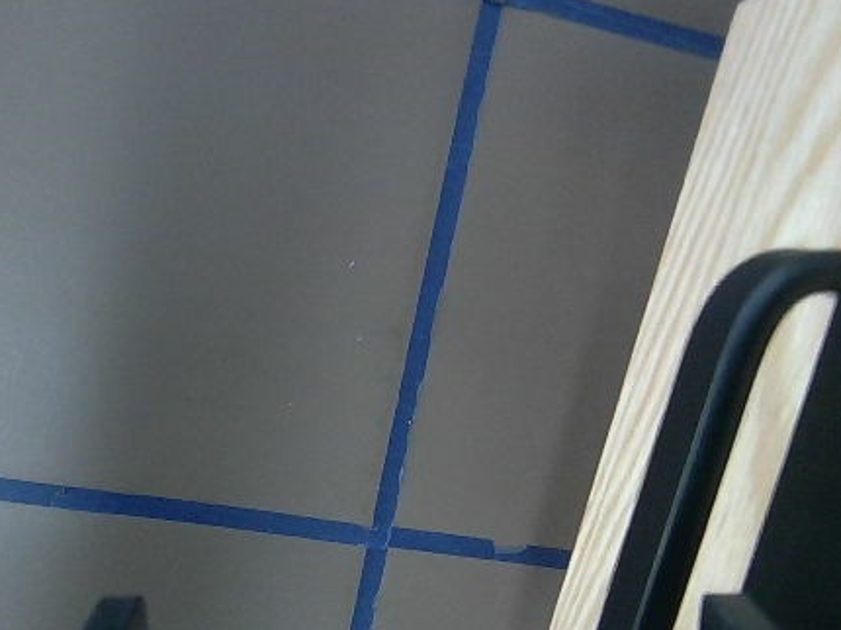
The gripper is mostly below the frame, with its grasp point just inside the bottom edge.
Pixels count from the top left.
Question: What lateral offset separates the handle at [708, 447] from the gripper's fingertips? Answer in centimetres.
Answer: 4.2 to the right

